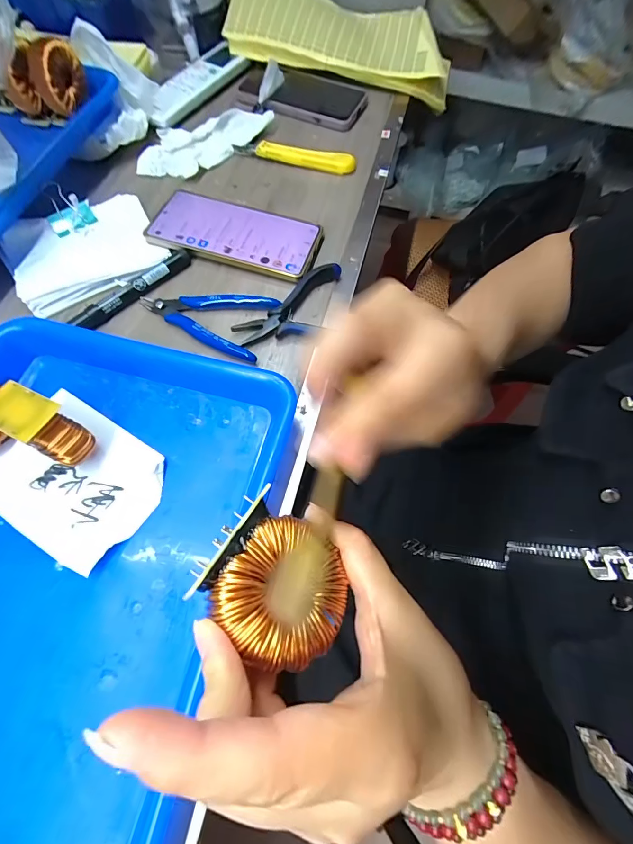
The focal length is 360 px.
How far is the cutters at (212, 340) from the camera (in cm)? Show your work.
Edges: (146, 307), (251, 352)
Physical span parallel to the image plane ≈ 10.3 cm
Span in the image = √((251 - 146)² + (352 - 307)²) = 114 px
Depth = focal length · physical span / span in the image = 360 · 10.3 / 114 = 32.5 cm
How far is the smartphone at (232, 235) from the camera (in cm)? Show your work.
Edges: (156, 215), (314, 257)
Physical span parallel to the image plane ≈ 16.3 cm
Span in the image = √((314 - 156)² + (257 - 215)²) = 163 px
Depth = focal length · physical span / span in the image = 360 · 16.3 / 163 = 36.0 cm
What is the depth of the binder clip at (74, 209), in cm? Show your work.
Edges: (57, 186), (79, 231)
Physical span parallel to the image plane ≈ 5.0 cm
Span in the image = √((79 - 57)² + (231 - 186)²) = 50 px
Depth = focal length · physical span / span in the image = 360 · 5.0 / 50 = 36.0 cm
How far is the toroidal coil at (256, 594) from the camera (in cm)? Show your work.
Edges: (329, 537), (242, 660)
Physical span parallel to the image plane ≈ 6.2 cm
Span in the image = √((329 - 242)² + (660 - 537)²) = 151 px
Depth = focal length · physical span / span in the image = 360 · 6.2 / 151 = 14.8 cm
